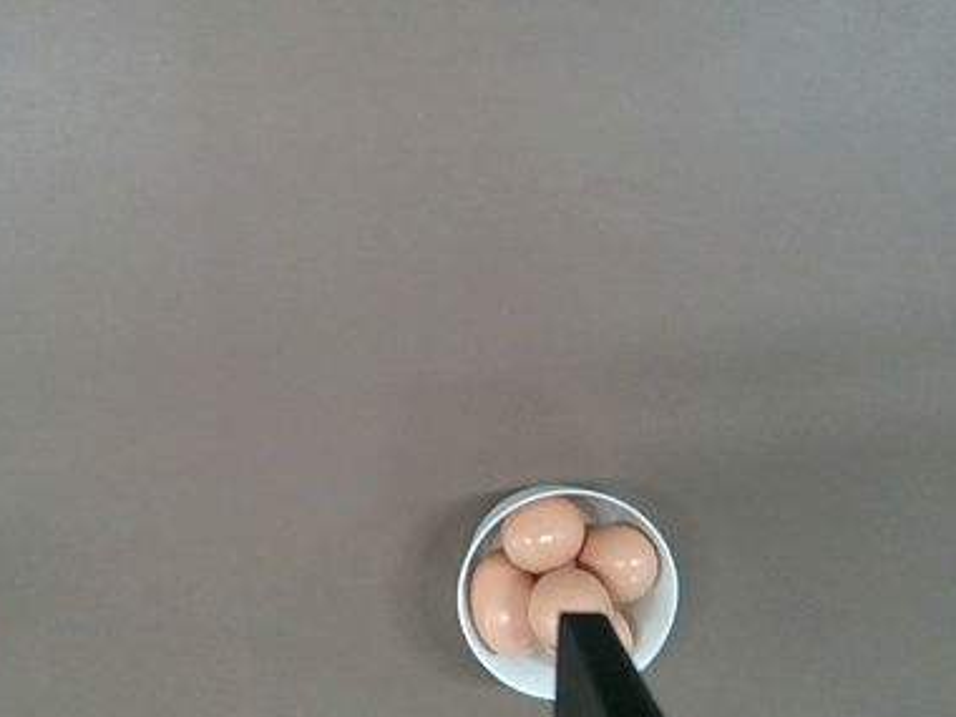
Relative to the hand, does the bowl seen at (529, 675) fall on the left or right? right
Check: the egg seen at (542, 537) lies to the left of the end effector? no
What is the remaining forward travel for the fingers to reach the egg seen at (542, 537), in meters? 0.335 m
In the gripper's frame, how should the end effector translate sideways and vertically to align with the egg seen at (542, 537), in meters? right: 0.118 m; down: 0.116 m
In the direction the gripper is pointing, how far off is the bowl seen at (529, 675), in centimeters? 34.0 cm
